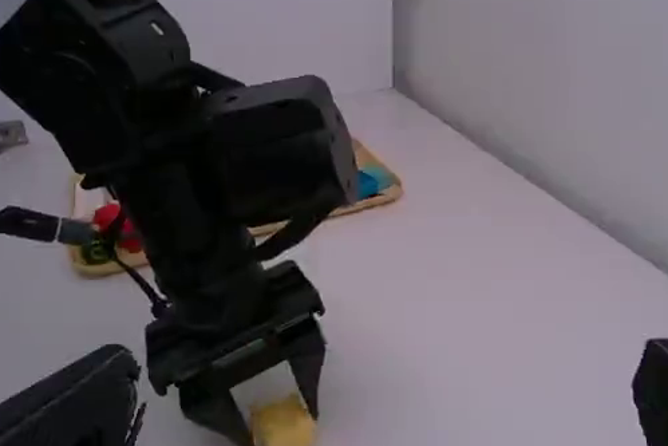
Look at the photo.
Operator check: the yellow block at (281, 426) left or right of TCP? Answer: left
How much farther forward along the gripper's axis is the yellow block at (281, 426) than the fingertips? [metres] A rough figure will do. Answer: 0.17
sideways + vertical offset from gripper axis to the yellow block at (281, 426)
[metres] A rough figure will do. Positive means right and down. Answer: [-0.07, 0.23]
